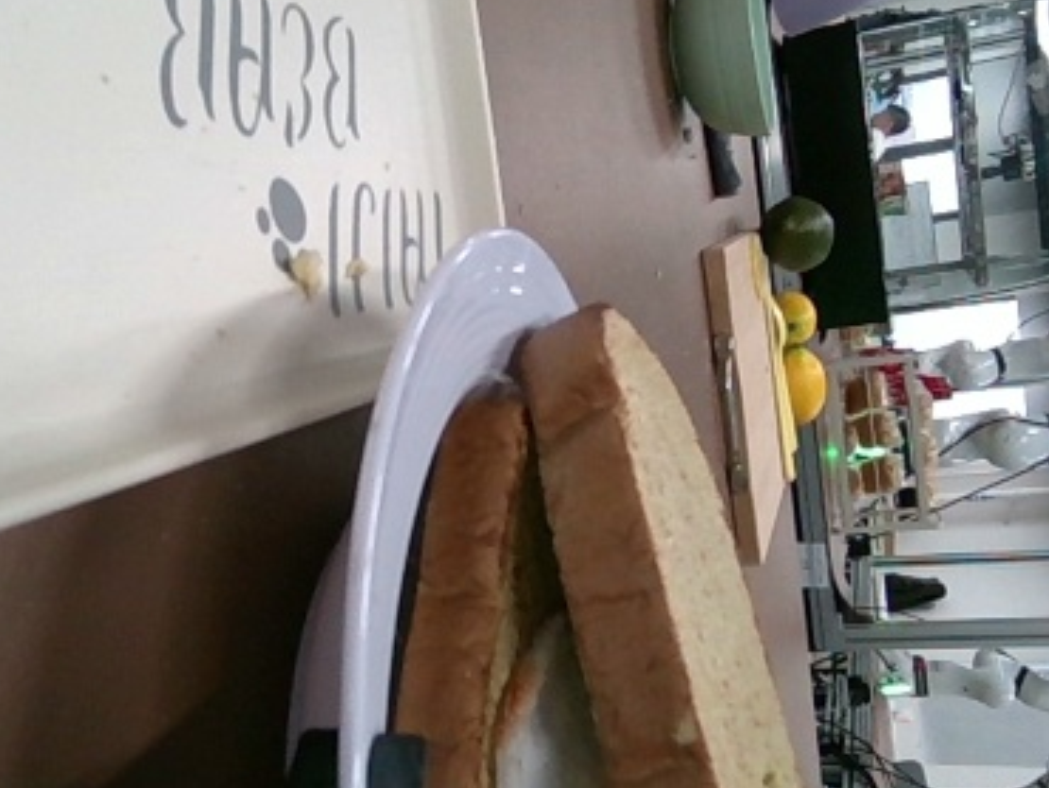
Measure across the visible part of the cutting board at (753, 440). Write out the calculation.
True span ≈ 23.6 cm
Opposite edges: (733, 240), (765, 550)
Span in pixels = √((765 - 733)² + (550 - 240)²) = 312 px
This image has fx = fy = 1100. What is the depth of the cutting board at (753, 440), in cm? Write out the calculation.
Distance from the camera = focal length × true span / span in pixels = 1100 × 23.6 / 312 = 83.2 cm
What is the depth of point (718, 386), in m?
0.78
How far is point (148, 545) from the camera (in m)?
0.17
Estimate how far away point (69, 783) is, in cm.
15.2
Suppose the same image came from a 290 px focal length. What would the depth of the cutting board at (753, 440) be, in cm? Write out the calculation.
Distance from the camera = focal length × true span / span in pixels = 290 × 23.6 / 312 = 21.9 cm
